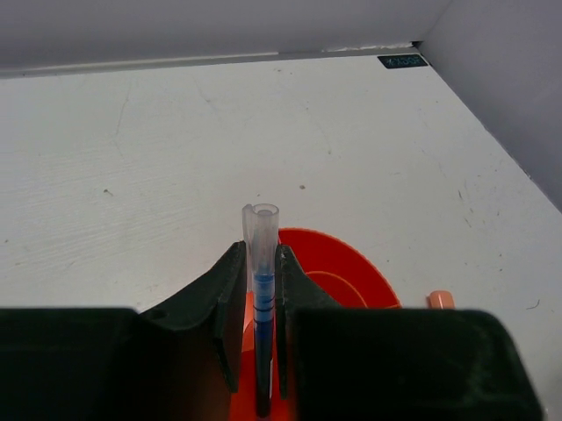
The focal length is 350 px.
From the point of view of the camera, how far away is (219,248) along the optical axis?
13.14 inches

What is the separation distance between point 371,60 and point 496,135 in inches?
10.51

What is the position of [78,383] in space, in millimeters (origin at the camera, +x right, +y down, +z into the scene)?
(-18, 15, 31)

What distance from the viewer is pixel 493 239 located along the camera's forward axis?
17.47 inches

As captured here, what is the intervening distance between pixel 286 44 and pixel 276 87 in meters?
0.109

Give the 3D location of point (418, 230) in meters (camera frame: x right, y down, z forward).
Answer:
(0.175, 0.020, 0.417)

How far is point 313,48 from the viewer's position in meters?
0.572

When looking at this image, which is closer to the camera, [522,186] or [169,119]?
[169,119]

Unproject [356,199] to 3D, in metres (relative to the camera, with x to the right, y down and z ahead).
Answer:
(0.099, -0.017, 0.415)

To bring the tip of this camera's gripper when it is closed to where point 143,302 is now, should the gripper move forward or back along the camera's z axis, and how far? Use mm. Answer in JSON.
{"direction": "forward", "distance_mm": 141}

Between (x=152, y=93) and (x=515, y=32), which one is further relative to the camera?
(x=515, y=32)

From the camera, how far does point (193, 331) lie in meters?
0.054

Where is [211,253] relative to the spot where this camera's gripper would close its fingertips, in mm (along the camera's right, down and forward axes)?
(-55, 21, 180)

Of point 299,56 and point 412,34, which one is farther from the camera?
point 412,34

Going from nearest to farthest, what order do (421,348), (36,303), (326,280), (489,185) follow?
(421,348), (326,280), (36,303), (489,185)

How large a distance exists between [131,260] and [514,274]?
44.1cm

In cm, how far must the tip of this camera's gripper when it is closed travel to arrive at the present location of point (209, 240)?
19.5

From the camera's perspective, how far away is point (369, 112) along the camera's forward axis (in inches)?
20.02

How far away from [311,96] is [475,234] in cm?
28.7

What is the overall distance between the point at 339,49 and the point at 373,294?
1.596 feet

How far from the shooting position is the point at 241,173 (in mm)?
388

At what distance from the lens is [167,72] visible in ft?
1.433

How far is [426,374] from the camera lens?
0.030 metres

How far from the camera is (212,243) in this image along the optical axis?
1.098 feet

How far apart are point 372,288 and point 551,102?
51.6 cm

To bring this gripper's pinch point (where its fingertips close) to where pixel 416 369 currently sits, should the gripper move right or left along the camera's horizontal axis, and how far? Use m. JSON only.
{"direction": "right", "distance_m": 0.018}

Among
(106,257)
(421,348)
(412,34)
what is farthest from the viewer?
(412,34)
